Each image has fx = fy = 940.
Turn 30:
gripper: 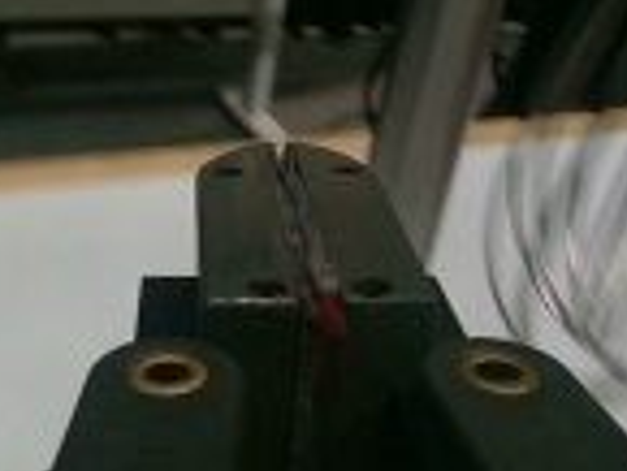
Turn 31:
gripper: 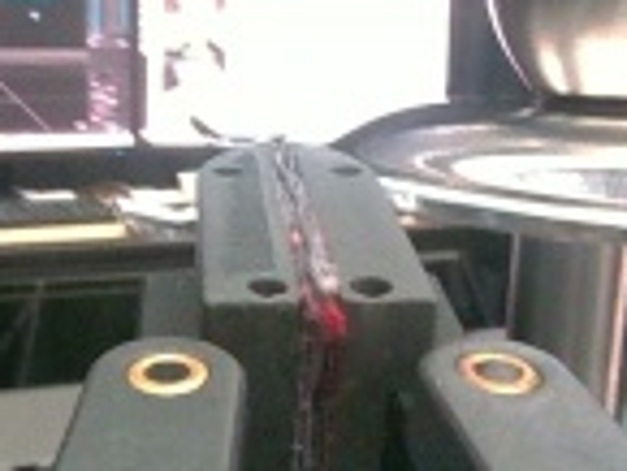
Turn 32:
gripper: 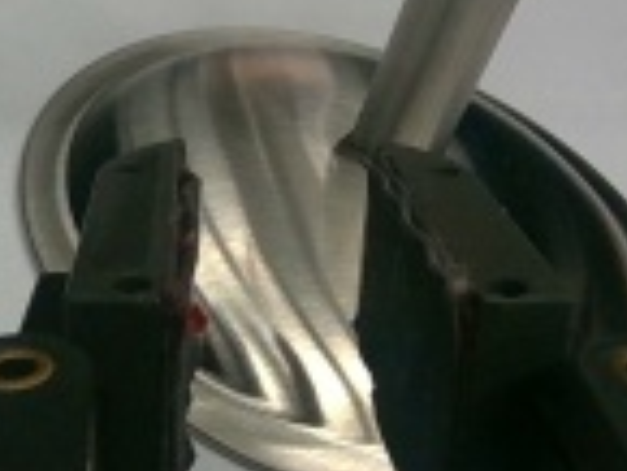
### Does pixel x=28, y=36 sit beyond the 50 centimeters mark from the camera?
No.

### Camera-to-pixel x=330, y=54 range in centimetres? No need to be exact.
25

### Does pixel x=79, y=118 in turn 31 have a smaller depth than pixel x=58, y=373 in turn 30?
No.

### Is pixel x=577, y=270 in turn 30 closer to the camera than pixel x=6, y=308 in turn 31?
Yes.

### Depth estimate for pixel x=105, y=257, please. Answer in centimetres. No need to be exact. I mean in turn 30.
41

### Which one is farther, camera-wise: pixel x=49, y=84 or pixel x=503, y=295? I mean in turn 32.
pixel x=49, y=84

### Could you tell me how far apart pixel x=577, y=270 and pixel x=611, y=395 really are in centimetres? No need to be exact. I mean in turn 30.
9

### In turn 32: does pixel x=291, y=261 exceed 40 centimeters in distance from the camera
No.

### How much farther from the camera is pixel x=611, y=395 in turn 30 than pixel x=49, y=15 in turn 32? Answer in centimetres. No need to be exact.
16

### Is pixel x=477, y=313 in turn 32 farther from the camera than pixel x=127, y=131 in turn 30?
No.

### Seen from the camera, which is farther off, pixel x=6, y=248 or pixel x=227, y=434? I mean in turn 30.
pixel x=6, y=248

